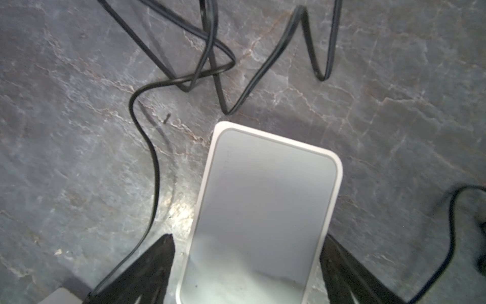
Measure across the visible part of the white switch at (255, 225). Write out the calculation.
True size ≈ 6.9 cm
Opposite edges: (196, 211), (323, 241)
Size in the image = √((323 - 196)² + (241 - 211)²) = 130 px
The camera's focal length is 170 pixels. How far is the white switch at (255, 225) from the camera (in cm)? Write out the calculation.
Depth = focal length × true size / size in the image = 170 × 6.9 / 130 = 9.0 cm
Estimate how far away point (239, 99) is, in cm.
10.8
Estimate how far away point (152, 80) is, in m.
0.11
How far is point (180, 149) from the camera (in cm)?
11.5
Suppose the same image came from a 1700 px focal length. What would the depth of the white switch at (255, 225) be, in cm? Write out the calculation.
Depth = focal length × true size / size in the image = 1700 × 6.9 / 130 = 90.2 cm
